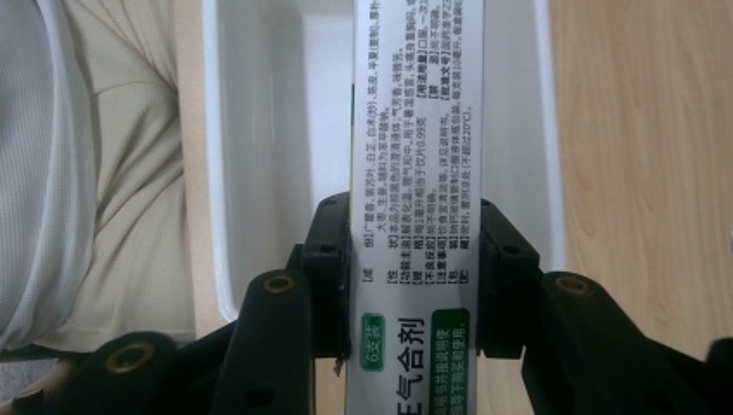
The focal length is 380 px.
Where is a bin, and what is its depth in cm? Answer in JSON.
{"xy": [267, 102], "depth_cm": 30.6}
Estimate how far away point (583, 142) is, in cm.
34.2
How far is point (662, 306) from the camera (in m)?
0.345
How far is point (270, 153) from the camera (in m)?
0.310
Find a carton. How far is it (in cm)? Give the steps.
Location: (419, 130)
Edges: (350, 206), (480, 208)
Apparent size = √((480 - 350)² + (208 - 206)²) = 130 px
Physical size ≈ 3.0 cm
Distance = focal length × physical size / apparent size = 380 × 3.0 / 130 = 8.8 cm
